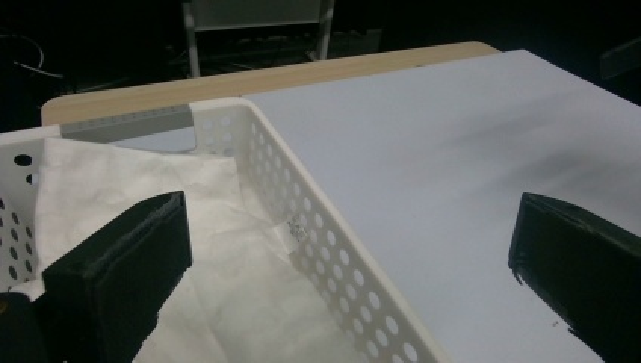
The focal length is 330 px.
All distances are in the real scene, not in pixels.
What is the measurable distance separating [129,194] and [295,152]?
0.531ft

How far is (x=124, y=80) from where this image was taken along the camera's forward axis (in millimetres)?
1448

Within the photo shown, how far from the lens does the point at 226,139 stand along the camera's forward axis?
266 mm

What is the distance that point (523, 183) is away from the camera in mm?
351

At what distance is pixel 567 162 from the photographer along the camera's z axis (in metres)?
0.390

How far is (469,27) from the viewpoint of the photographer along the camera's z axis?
3.544 feet

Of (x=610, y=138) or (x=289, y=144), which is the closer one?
(x=289, y=144)

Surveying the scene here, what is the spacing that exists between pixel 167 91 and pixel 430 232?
14.21 inches

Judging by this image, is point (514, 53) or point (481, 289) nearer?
point (481, 289)

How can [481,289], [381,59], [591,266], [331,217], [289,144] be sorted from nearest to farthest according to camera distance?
[591,266] < [331,217] < [481,289] < [289,144] < [381,59]

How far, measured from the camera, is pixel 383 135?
0.380m

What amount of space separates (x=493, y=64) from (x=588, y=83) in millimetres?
167

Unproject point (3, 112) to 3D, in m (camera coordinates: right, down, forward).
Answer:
(-0.991, -0.216, 1.020)

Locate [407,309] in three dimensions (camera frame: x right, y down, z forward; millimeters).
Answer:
(40, 59, 150)

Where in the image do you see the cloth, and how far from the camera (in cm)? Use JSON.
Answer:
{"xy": [229, 265], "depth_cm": 20.8}

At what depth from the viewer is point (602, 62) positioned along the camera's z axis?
1.010 feet

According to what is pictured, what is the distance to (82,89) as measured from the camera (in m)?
1.449

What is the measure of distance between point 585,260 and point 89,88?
1.820 m
